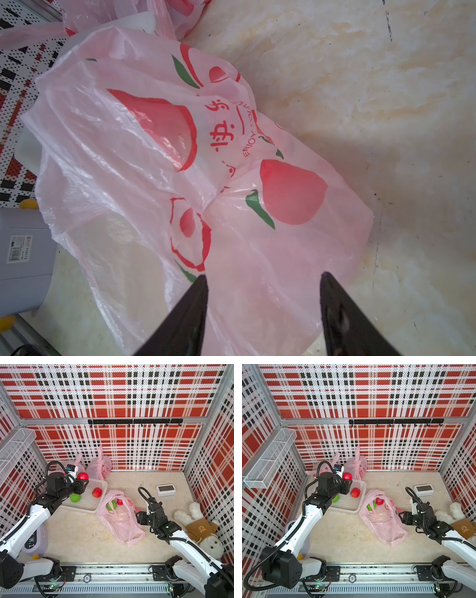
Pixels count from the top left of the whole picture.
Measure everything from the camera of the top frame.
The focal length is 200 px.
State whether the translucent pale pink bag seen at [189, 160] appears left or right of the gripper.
Left, as far as I can tell.
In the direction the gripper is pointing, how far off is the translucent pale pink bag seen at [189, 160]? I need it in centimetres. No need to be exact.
5 cm in the pointing direction.
